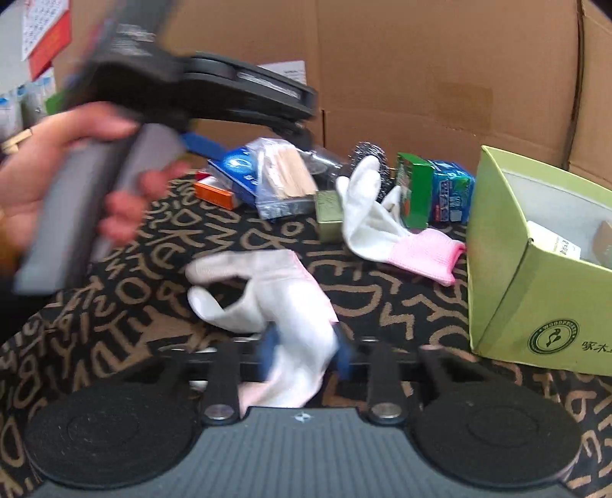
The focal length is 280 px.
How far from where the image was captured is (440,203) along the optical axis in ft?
0.837

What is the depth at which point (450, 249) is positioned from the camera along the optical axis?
8.74 inches

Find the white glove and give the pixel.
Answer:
(279, 302)

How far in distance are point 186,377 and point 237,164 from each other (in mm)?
267

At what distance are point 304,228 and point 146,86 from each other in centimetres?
19.4

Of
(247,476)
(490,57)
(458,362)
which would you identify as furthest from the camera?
(490,57)

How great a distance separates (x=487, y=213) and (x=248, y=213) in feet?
0.759

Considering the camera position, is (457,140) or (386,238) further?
(457,140)

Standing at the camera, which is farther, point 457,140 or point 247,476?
point 457,140

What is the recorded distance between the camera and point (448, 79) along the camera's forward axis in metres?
0.248

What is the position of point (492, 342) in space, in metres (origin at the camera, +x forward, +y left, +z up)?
(0.139, -0.112, -0.049)

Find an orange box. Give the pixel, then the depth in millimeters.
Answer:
[214, 193], 305 millimeters

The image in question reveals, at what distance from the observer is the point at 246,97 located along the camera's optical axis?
13.0cm

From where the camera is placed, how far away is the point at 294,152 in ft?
0.966

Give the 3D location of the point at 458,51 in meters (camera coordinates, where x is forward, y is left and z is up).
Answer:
(0.222, -0.173, 0.238)

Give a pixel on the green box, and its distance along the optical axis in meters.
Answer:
(508, 276), 0.119 meters

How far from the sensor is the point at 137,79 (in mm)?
91

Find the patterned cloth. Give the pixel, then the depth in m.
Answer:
(172, 238), 0.266 m

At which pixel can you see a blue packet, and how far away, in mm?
[451,195], 249 mm

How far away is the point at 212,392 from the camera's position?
63 millimetres

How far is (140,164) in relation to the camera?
0.124 m

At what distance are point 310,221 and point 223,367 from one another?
0.219 meters
